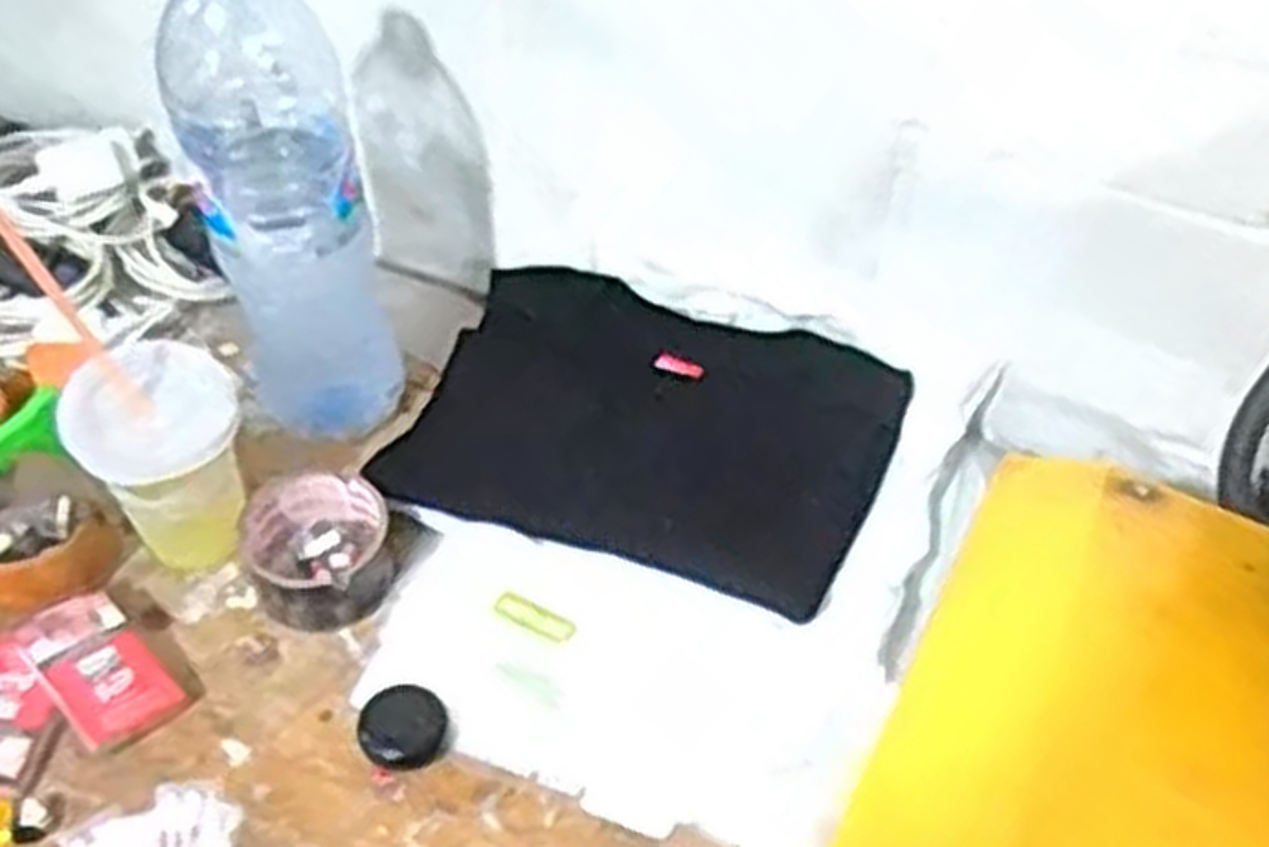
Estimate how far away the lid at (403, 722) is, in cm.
78.0
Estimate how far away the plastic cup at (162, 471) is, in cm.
79.3
